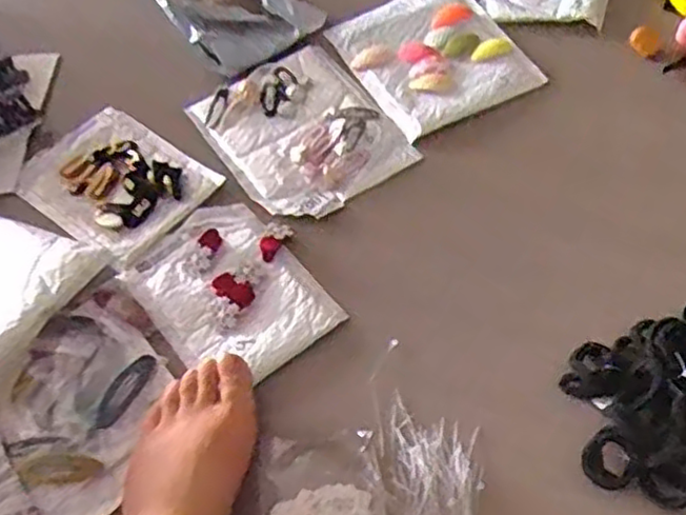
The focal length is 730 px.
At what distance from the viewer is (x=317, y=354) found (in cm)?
58.2

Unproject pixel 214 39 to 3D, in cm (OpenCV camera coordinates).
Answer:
(-12.8, -22.2, 81.2)

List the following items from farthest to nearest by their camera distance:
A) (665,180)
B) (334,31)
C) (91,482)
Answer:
(334,31), (665,180), (91,482)

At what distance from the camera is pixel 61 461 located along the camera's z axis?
0.560m

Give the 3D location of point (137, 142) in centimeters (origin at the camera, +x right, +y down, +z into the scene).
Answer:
(-19.3, -10.7, 75.5)

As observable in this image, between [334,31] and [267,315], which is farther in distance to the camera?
[334,31]

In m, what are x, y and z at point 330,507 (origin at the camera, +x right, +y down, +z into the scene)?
(-0.008, 0.173, 0.498)

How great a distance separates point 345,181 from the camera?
692mm

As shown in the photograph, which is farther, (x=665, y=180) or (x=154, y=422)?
(x=665, y=180)

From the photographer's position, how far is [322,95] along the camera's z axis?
0.756m

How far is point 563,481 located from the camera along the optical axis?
47.8cm

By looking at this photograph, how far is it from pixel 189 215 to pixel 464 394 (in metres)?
0.305

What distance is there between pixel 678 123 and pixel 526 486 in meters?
0.395

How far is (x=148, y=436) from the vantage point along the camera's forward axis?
0.549 meters

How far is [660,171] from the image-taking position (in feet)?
2.139

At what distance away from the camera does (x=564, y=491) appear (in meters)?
0.473

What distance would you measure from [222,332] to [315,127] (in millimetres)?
231

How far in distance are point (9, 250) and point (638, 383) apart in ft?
1.776

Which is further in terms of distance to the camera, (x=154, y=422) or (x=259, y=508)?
(x=154, y=422)

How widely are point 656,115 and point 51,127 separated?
0.620 meters

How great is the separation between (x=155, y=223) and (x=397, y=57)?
29.9 centimetres

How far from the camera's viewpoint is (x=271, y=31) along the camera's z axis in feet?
2.685

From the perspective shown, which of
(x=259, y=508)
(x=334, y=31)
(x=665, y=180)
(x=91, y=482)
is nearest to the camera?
(x=259, y=508)
